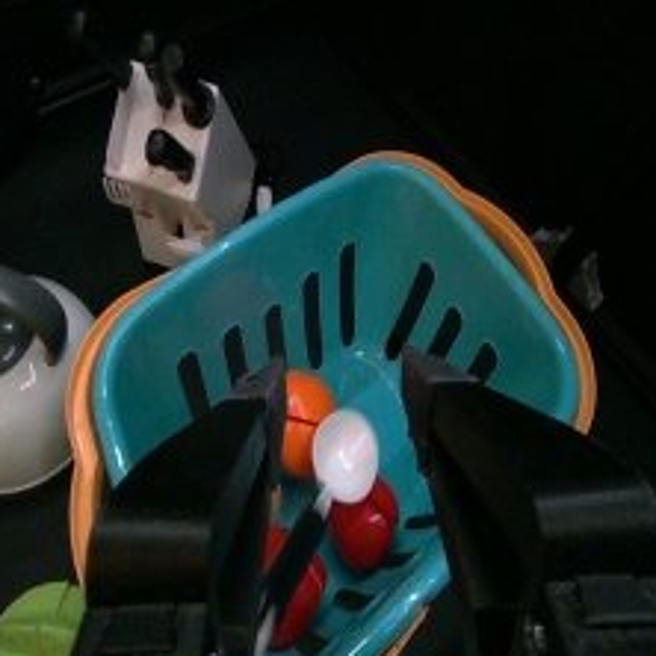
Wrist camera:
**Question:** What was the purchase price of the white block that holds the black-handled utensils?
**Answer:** The purchase price of the block cannot be determined from the photograph.

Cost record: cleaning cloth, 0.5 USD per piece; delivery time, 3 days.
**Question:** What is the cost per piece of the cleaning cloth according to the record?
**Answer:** The cleaning cloth costs 0.5 USD per piece.

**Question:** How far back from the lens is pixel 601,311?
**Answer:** 442 mm

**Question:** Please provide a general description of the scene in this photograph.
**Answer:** A teal basket with slotted sides and an orange rim around it stands on a dark surface, holding red and orange rounded items. A white spoon-shaped utensil with a dark handle is seen above the items, between the black jaws of a gripper. Nearby are a white block holding black-handled utensils, a rounded white object with a dark handle, and part of a green object.

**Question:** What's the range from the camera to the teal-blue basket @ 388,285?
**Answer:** 374 mm

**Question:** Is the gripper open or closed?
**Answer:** The gripper is open, as there is a visible gap between its jaws.

